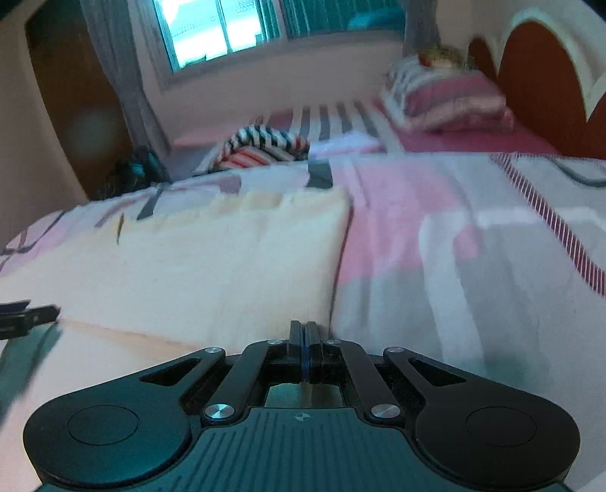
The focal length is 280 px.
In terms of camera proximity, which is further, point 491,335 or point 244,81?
point 244,81

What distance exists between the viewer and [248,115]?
62.92 inches

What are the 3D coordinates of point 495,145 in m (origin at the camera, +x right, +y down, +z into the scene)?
(0.728, -0.442, 0.822)

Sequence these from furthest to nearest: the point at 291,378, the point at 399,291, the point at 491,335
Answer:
the point at 399,291
the point at 491,335
the point at 291,378

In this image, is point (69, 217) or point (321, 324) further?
point (69, 217)

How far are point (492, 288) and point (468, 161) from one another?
19.9 centimetres

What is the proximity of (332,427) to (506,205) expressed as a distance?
258 millimetres

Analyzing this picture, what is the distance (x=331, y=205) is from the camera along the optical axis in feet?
0.80

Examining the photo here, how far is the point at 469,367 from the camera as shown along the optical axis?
124 millimetres

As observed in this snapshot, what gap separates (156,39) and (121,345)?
205.5 cm

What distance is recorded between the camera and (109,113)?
148.9 centimetres

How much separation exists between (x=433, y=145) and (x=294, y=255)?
3.076ft

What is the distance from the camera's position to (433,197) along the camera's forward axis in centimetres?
23.3

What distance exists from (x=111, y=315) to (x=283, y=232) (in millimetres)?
165

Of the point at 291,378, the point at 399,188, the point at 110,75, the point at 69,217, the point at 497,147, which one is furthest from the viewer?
the point at 110,75

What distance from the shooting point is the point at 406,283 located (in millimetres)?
172

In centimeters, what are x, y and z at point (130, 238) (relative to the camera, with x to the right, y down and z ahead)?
(-19.9, -2.6, 28.0)

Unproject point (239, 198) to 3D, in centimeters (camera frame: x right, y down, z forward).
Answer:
(-6.5, -6.5, 28.1)

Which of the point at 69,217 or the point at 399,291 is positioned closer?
the point at 399,291

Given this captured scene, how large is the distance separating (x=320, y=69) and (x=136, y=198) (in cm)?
151.1

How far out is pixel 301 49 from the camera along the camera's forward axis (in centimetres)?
132.3

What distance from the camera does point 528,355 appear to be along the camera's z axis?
0.382 ft

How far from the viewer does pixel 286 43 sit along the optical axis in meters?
1.31
